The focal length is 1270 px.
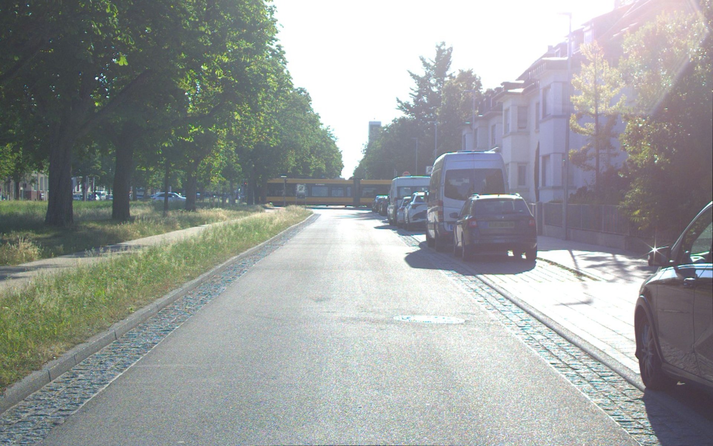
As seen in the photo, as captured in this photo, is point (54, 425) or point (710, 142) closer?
point (54, 425)

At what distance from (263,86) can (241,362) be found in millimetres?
36655

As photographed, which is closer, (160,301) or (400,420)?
(400,420)

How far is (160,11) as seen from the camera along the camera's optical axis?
30195 mm

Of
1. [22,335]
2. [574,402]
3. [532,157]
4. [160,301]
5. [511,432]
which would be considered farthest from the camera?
[532,157]

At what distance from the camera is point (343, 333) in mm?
13779

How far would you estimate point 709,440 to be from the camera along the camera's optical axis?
8328mm

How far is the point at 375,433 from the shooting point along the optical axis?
8036 millimetres

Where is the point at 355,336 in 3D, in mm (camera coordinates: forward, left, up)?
(13533, -11, -1244)

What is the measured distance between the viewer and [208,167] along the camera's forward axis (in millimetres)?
67862

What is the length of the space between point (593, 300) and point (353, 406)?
1004 centimetres

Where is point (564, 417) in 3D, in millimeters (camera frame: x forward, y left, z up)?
(8846, -1461, -1377)

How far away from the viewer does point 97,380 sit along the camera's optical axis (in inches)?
409

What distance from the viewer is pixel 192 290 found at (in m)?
19.2

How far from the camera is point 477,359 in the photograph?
11963mm

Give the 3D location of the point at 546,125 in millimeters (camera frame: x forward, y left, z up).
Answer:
(67646, -10198, 4937)

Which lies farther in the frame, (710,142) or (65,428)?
(710,142)

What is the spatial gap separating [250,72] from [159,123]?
401 centimetres

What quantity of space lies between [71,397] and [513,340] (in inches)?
228

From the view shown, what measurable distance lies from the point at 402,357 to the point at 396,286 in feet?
29.6

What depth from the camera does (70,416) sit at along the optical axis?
8.79 meters

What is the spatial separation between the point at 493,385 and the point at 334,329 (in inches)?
157

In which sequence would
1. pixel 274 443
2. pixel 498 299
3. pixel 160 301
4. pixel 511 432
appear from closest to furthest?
pixel 274 443 → pixel 511 432 → pixel 160 301 → pixel 498 299
